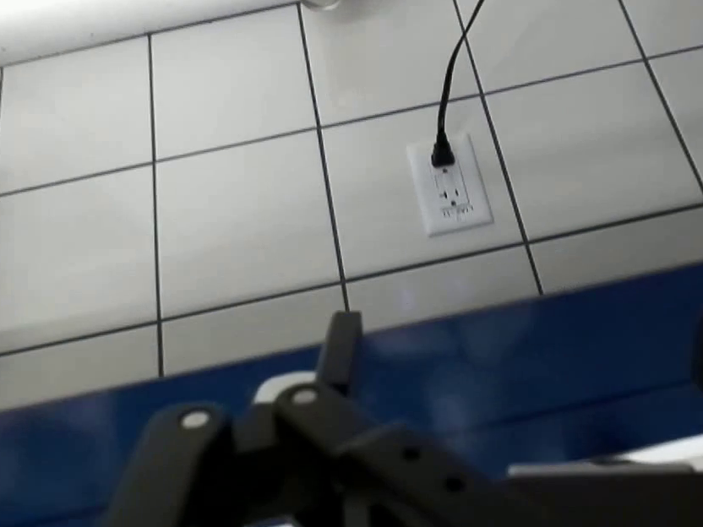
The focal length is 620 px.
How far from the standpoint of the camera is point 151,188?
758mm

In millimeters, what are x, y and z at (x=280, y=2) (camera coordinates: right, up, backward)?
(-92, 348, -835)

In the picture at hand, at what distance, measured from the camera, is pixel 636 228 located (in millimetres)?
634

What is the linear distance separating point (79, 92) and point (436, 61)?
1.523ft

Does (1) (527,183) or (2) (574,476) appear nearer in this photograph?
(2) (574,476)

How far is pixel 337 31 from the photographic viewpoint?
812 mm

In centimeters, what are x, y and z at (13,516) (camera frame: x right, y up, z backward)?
(-14.4, -10.9, -28.1)

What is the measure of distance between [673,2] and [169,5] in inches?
25.35

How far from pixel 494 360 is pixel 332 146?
0.512 metres

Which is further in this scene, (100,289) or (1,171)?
(1,171)

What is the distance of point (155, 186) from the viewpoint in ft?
2.491

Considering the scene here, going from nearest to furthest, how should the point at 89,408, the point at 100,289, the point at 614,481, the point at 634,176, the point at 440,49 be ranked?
1. the point at 614,481
2. the point at 89,408
3. the point at 634,176
4. the point at 100,289
5. the point at 440,49

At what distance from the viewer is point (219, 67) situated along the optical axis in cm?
81.8

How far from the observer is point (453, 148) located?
71.2 centimetres

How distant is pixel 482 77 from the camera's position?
74.7 centimetres

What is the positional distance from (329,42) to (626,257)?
1.512 feet

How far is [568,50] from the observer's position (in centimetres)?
74.2

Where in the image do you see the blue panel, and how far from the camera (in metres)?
(474, 388), 0.267 metres
